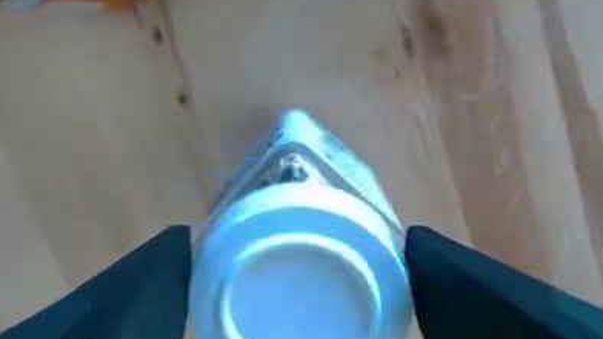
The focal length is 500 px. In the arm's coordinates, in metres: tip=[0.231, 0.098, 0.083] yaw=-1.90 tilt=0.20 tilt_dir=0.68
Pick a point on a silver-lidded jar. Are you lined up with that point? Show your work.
Silver-lidded jar: at (300, 290)
Going straight down, the gripper lands at: (298, 246)
Gap right in the image ~ 0.002 m
Gap up in the image ~ 0.001 m
Image right, in the arm's axes = (cos(yaw), sin(yaw)) = (cos(-1.90), sin(-1.90)) = (-0.323, -0.946)
Image up, in the arm's axes = (-sin(yaw), cos(yaw)) = (0.946, -0.323)
Move = gap right * image right + gap up * image up = 0.002 * (-0.323, -0.946) + 0.001 * (0.946, -0.323) = (0.000, -0.002) m
New position = tip + move = (0.231, 0.098) + (0.000, -0.002) = (0.231, 0.096) m
Length of the move = sqrt(0.000**2 + (-0.002)**2) = 0.002 m
Lined up (within 0.02 m)? 0.002 < 0.02, so yes
